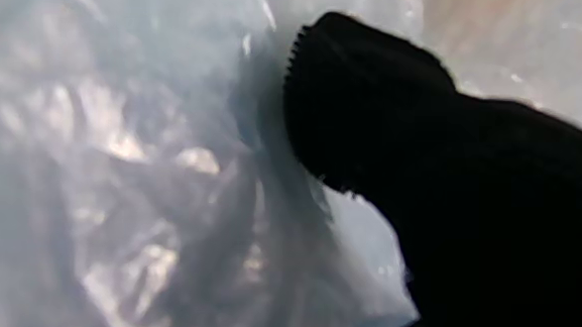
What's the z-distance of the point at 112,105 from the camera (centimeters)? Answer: Around 10.0 centimeters
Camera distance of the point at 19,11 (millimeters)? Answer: Around 94 millimeters
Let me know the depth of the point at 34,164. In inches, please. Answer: Around 3.6 inches
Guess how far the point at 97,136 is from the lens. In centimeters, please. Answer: Around 9.8 centimeters
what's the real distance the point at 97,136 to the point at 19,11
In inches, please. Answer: Around 1.0 inches
